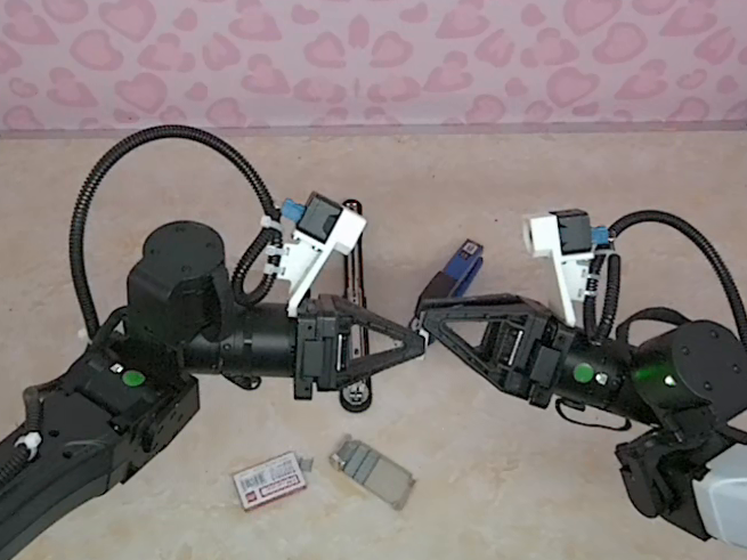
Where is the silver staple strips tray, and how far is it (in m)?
(365, 467), 0.912 m
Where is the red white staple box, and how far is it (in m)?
(281, 476), 0.893 m
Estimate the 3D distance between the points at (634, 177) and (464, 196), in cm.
24.6
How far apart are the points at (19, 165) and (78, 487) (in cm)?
74.4
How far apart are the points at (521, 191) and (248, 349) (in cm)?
65.2
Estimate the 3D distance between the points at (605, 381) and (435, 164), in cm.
58.2
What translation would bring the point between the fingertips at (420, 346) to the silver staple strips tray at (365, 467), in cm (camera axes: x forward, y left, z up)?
24.9, 2.8, -17.1
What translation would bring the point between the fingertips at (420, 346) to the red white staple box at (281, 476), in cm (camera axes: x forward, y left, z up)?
23.0, 11.7, -17.4
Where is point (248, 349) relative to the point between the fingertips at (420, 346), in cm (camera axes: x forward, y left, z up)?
-3.3, 13.1, 0.3
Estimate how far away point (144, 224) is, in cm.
112.5
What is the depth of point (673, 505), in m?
0.635
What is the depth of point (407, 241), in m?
1.108
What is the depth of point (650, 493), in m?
0.634
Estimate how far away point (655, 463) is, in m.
0.638
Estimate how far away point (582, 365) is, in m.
0.648
